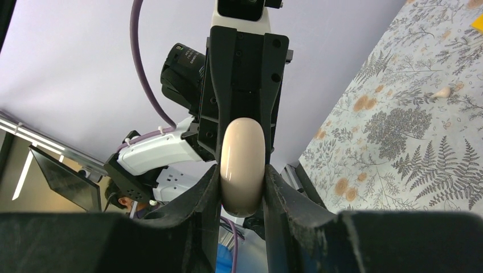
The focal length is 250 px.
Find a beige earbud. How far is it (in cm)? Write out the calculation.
Pixel: (242, 162)
Endpoints: (240, 217), (244, 118)
Apparent size = sqrt((244 - 240)^2 + (217 - 118)^2) = 99 px
True size: about 5.0 cm
Distance from the camera = focal length * true size / apparent size = 250 * 5.0 / 99 = 12.6 cm
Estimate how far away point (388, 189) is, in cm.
39.2
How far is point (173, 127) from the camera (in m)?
0.38
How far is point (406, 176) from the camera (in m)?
0.37
